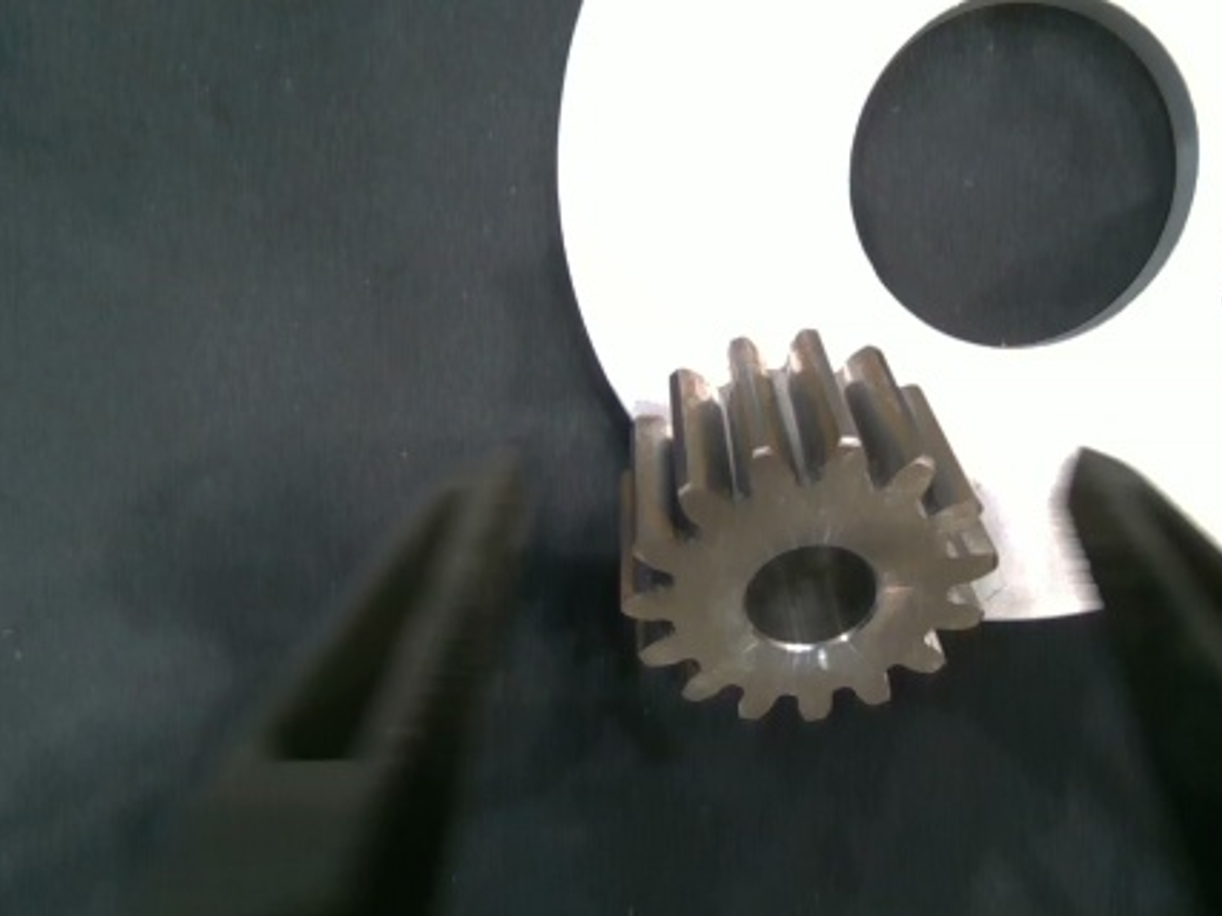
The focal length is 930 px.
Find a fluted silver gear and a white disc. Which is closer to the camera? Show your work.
Fluted silver gear: at (808, 539), depth ~ 10.5 cm
White disc: at (719, 87), depth ~ 13.5 cm
Depths: 10.5 < 13.5
Closer to the camera: fluted silver gear
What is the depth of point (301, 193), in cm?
14.9
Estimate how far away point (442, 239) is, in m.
0.149
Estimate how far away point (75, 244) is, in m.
0.153
